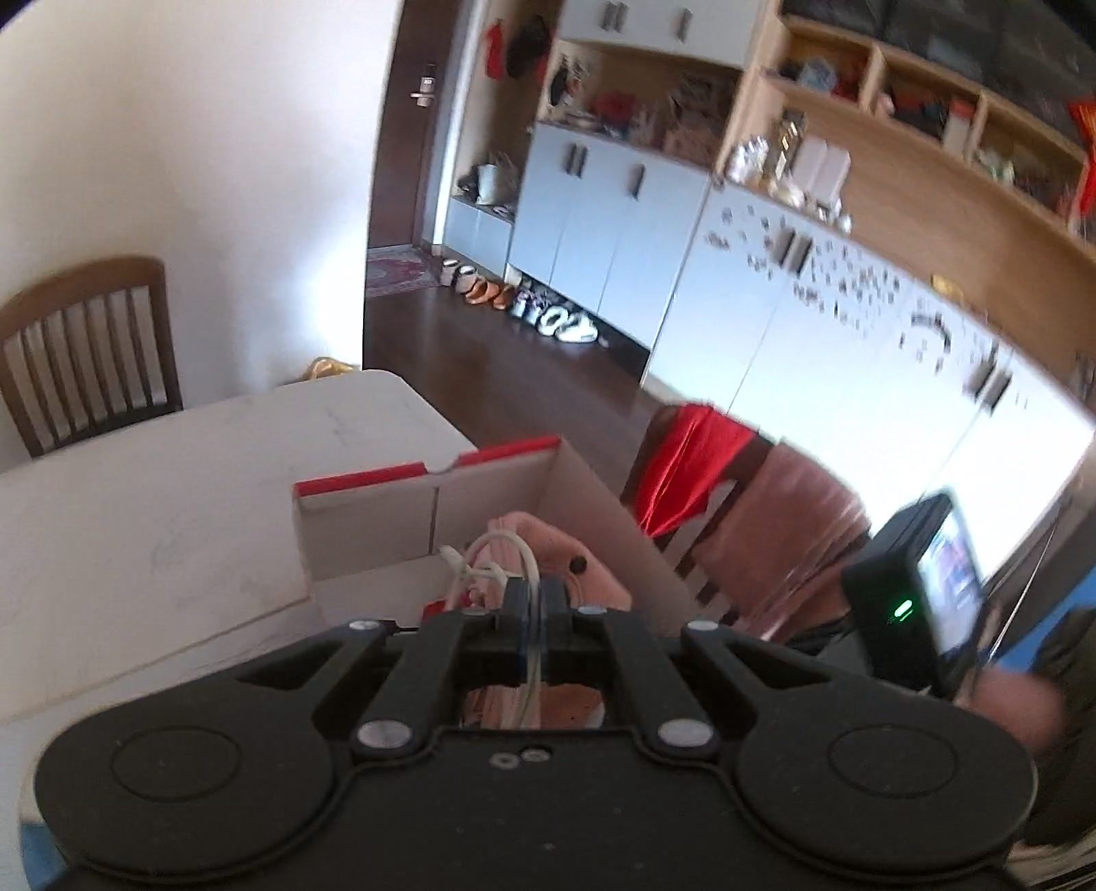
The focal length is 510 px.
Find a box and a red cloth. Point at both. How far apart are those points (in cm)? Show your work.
Box: at (370, 533), depth ≈ 33.0 cm
Red cloth: at (690, 462), depth ≈ 60.3 cm
Difference in the image plane ≈ 30.1 cm
Depth difference = 60.3 - 33.0 = 27.3 cm
Total distance = sqrt(difference in the image plane^2 + depth difference^2) = sqrt(30.1^2 + 27.3^2) = 40.6 cm
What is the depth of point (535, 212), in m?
2.136
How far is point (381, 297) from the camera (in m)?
2.264
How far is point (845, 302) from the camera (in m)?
1.306
